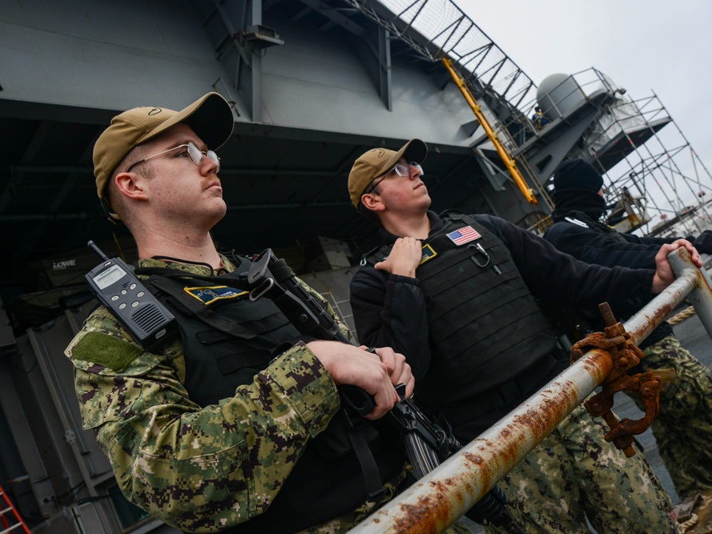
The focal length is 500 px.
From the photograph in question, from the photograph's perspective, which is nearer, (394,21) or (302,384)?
(302,384)

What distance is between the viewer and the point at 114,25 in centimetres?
554

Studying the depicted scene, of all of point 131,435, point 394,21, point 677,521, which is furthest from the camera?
point 394,21

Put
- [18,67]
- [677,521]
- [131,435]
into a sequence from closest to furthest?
[131,435] < [677,521] < [18,67]

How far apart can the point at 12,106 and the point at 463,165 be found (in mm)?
9726

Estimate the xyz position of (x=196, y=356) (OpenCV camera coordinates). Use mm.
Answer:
(-360, 203, 1127)

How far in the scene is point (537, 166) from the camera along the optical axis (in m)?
12.3

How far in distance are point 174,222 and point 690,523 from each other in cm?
299

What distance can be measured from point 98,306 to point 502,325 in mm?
1533

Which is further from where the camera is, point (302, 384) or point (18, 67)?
point (18, 67)

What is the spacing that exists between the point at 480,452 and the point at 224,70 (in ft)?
22.1

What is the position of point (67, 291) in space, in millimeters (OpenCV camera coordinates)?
(-3796, 317, 6520)

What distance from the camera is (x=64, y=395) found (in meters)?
5.78

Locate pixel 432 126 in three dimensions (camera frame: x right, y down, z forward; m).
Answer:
(1.55, -2.85, 10.24)

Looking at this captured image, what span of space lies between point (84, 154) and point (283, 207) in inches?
160

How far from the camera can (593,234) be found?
3.12 meters

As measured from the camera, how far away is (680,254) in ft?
5.97

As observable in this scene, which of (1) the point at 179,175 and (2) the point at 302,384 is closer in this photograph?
(2) the point at 302,384

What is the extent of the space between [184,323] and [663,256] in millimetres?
1851

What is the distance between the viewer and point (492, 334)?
2095mm

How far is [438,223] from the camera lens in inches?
98.5

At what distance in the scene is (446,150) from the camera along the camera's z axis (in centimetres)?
1050

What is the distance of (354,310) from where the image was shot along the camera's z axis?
7.60 feet
